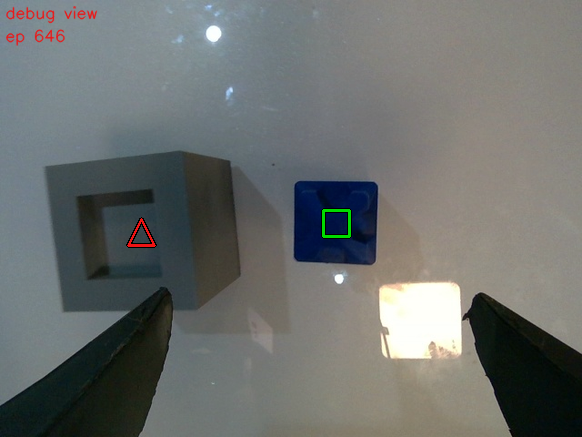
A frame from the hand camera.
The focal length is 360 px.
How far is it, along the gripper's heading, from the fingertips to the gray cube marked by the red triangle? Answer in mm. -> 111mm
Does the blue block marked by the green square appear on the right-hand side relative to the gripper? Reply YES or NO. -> YES
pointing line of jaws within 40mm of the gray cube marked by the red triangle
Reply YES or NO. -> NO
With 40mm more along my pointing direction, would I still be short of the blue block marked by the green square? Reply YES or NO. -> YES
